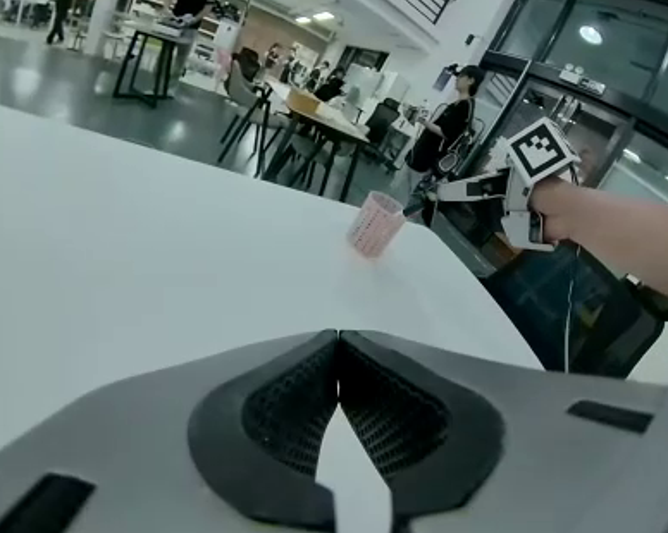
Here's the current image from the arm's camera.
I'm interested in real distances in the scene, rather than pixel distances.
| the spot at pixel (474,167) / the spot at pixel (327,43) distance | 15 feet |
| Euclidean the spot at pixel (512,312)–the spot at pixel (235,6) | 16 feet |
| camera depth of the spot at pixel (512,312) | 3 feet |
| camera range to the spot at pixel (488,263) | 10 feet |
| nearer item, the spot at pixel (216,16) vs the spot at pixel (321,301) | the spot at pixel (321,301) |
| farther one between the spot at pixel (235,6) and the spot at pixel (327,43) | the spot at pixel (327,43) |
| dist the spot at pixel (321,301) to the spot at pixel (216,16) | 15 feet |
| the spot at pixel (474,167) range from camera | 11 feet |
